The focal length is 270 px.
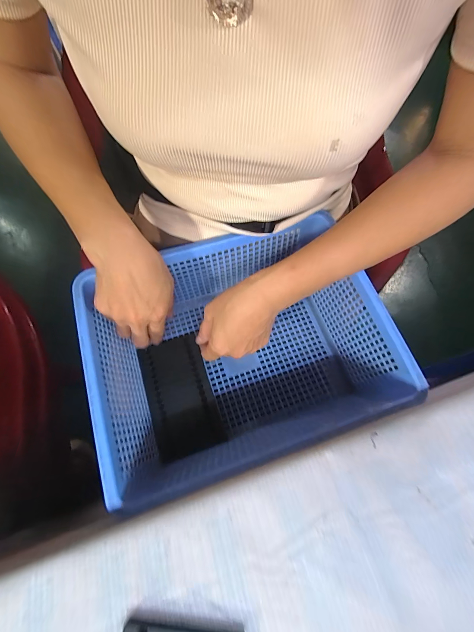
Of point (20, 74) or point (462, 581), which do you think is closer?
point (462, 581)

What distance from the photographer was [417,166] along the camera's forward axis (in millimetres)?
230

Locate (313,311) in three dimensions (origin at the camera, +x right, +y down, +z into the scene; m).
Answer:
(0.110, -0.006, 0.392)

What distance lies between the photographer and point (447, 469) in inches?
8.36

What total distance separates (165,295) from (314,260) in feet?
0.494

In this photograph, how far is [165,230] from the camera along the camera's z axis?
328 millimetres

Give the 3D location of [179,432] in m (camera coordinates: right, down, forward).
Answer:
(-0.068, 0.138, 0.324)

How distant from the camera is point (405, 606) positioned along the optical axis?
18.0 centimetres

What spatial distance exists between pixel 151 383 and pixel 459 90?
39.4cm

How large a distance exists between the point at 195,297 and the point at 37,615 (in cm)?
30.5

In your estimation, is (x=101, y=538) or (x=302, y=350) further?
(x=302, y=350)

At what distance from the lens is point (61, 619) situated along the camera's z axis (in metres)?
0.175

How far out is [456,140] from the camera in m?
0.201

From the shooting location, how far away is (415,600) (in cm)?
18.1

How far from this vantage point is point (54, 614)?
0.177 meters

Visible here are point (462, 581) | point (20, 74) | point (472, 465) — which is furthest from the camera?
point (20, 74)

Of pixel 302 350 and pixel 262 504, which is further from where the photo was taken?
pixel 302 350

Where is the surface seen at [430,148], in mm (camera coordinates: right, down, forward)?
(158, -137, 224)

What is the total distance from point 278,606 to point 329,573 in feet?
0.131

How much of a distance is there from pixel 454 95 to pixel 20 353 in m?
0.589

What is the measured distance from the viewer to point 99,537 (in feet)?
0.645

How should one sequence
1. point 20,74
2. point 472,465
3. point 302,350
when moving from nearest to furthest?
point 472,465
point 20,74
point 302,350

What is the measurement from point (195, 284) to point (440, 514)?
0.317m
